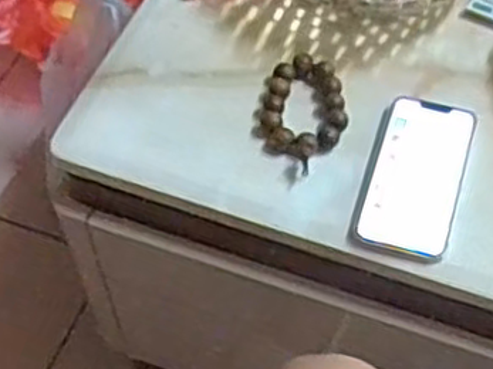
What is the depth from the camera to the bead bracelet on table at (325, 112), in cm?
71.3
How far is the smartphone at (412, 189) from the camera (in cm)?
67.9
